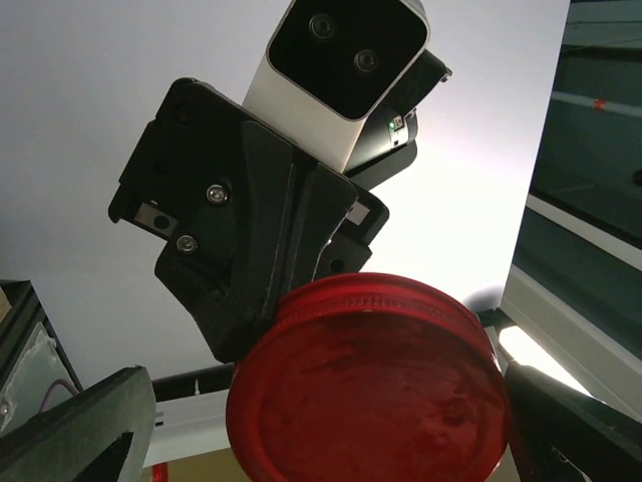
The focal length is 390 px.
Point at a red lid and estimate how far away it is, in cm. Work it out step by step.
Pixel: (373, 382)
Edge pixels: (235, 376), (502, 378)
Size in the image = √((502 - 235)² + (378 - 376)²) = 267 px
Real size ≈ 5.6 cm
Distance = focal length × real size / size in the image = 390 × 5.6 / 267 = 8.2 cm
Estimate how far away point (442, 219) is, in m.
0.784
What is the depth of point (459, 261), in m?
0.855
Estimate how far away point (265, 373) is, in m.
0.083
